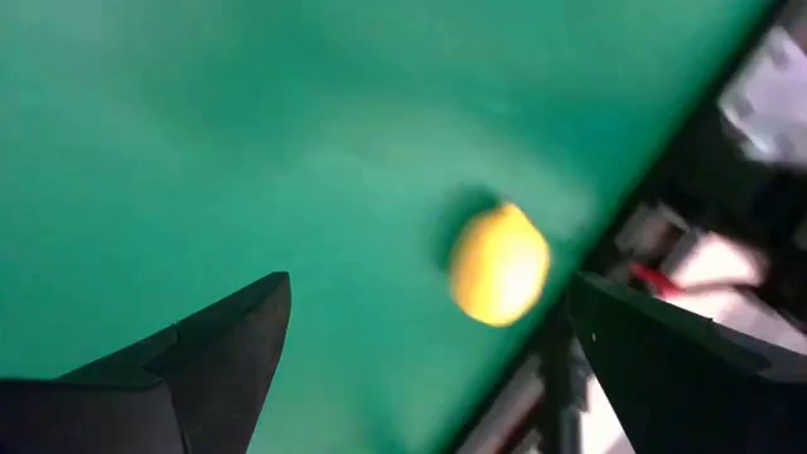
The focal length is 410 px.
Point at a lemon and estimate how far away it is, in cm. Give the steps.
Pixel: (497, 264)
Edge pixels: (454, 302), (540, 232)
Size in pixels = sqrt((540 - 454)^2 + (302 - 232)^2) = 111 px
Physical size ≈ 6.2 cm
Distance = focal length * physical size / size in pixels = 410 * 6.2 / 111 = 22.9 cm
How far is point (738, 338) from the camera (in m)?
0.069
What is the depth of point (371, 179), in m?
0.231
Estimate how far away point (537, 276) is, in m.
0.230
